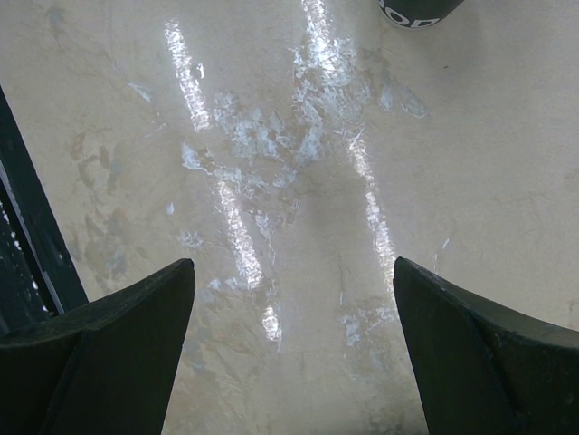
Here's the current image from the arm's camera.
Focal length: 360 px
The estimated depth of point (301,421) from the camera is 13.0 inches.
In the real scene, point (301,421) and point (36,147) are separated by 13.7 inches, point to point.
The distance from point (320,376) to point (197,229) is 6.8 inches.
